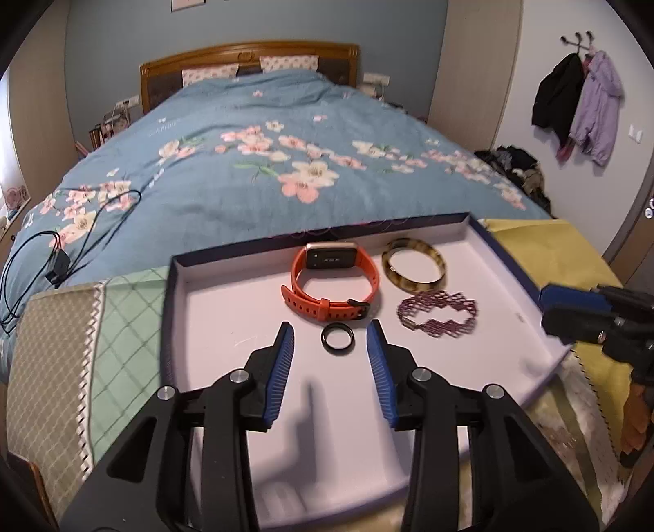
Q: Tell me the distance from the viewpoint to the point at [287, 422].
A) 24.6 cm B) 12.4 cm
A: B)
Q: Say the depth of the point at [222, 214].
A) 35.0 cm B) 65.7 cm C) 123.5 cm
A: A)
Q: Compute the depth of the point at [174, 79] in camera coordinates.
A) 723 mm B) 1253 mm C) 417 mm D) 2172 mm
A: B)
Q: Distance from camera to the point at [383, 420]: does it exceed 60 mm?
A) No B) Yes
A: B)
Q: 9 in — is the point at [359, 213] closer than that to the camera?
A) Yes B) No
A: B)
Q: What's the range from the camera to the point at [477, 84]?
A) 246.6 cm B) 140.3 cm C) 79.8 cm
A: B)
